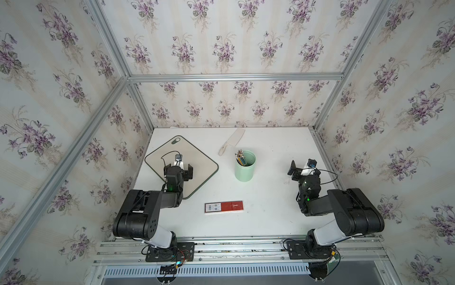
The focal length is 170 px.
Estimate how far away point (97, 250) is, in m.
0.74
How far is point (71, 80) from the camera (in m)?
0.64
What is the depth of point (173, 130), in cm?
123.4
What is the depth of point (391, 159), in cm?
74.3
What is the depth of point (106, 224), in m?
0.81
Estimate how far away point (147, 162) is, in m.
1.03
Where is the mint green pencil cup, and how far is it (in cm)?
(243, 173), 88.8 cm
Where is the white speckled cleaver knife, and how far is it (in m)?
(233, 140), 1.162 m
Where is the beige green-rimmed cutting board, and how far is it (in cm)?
(203, 168), 100.7 cm
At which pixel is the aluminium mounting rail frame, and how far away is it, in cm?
(219, 261), 73.2 cm
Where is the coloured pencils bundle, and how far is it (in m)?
(242, 160), 0.862 m
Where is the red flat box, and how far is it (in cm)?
(210, 207), 86.0 cm
